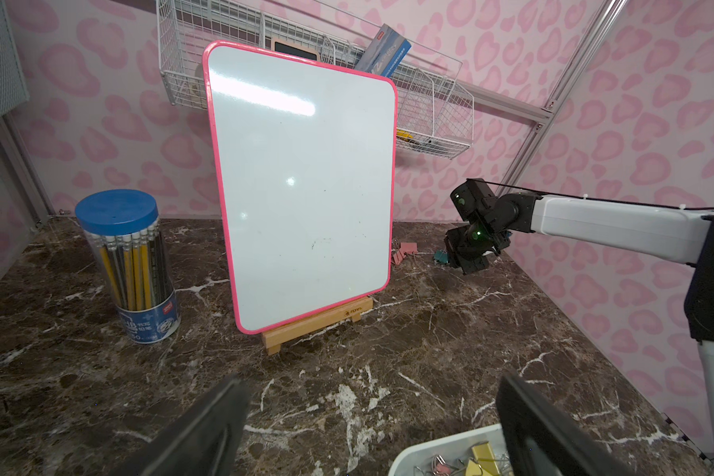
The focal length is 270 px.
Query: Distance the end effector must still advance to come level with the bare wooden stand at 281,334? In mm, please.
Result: 225 mm.
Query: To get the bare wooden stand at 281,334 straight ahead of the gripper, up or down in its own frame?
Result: Down.
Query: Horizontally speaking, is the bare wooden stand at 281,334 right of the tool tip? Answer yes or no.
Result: No.
